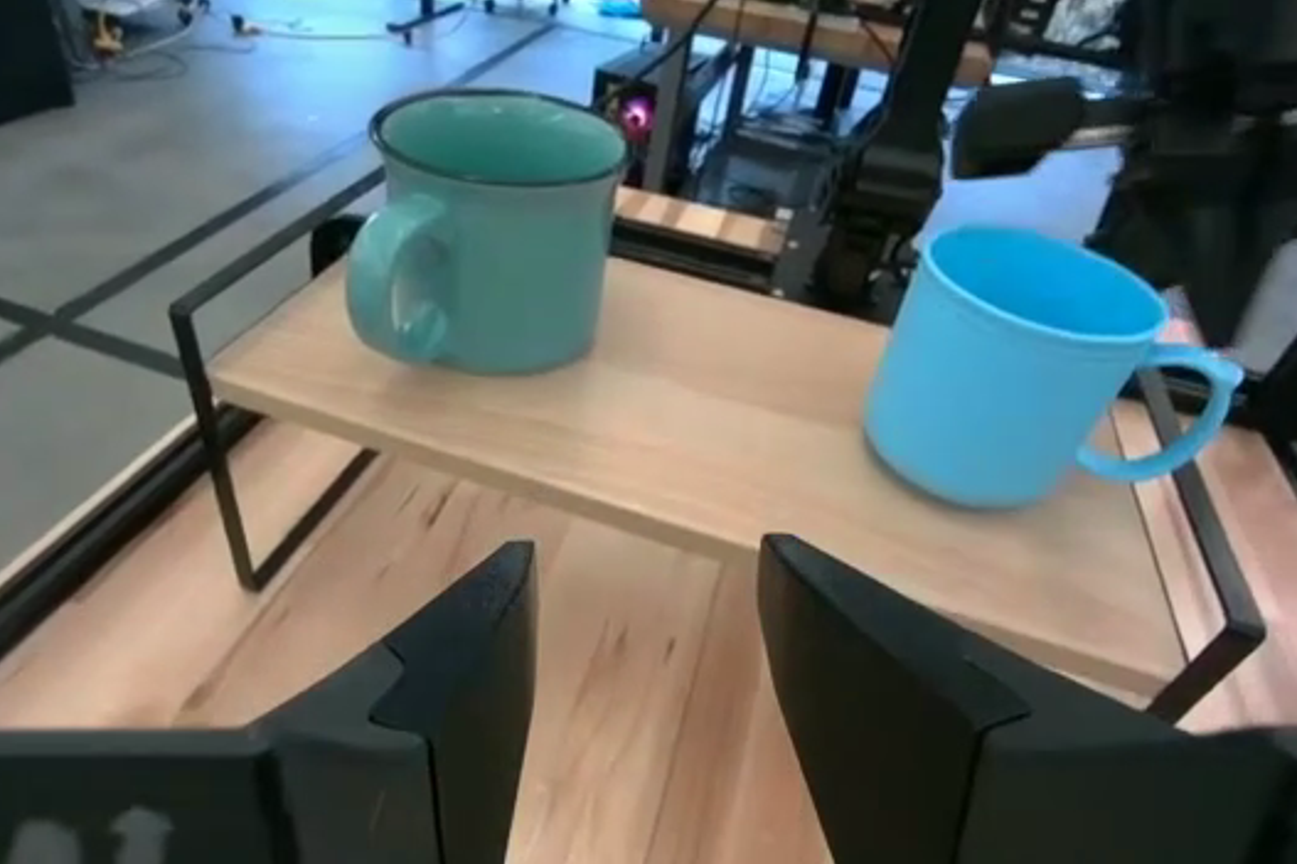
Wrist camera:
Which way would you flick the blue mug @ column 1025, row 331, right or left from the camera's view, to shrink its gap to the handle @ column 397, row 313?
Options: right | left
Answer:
left
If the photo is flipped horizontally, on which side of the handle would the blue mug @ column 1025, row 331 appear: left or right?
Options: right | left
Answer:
left
